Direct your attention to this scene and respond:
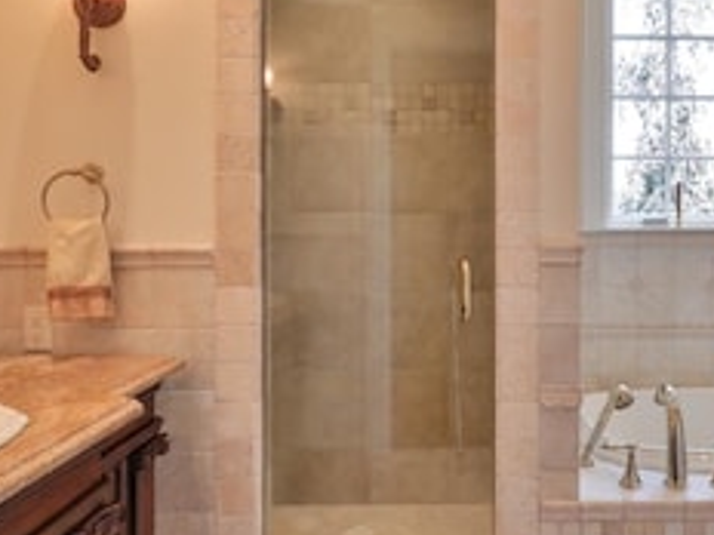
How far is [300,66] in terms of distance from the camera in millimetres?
2267

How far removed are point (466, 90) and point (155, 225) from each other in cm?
94

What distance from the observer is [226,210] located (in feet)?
6.74

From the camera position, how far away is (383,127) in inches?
91.8

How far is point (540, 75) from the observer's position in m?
1.91

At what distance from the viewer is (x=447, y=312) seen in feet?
7.55

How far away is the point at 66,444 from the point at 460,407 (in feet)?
4.11

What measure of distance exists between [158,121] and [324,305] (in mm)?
727

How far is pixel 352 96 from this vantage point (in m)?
2.33

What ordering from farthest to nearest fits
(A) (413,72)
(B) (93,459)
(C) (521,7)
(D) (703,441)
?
(D) (703,441)
(A) (413,72)
(C) (521,7)
(B) (93,459)

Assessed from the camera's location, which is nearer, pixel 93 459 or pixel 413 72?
pixel 93 459

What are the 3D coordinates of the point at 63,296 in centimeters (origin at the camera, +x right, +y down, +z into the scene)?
(-69, 6, 201)

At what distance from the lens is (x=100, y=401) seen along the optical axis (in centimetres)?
155

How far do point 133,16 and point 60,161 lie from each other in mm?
421

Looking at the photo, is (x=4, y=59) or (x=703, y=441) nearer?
(x=4, y=59)

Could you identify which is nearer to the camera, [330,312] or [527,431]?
[527,431]

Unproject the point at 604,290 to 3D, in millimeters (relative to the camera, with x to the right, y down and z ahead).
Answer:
(1037, 89, 3020)

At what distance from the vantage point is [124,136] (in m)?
2.09

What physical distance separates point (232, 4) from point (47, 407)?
108cm

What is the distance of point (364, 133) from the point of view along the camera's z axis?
7.68ft

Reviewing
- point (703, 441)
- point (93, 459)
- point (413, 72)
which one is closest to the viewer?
point (93, 459)

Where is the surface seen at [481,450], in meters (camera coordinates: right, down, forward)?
(0.38, 0.51, 2.17)

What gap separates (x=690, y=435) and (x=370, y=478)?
1.33 meters
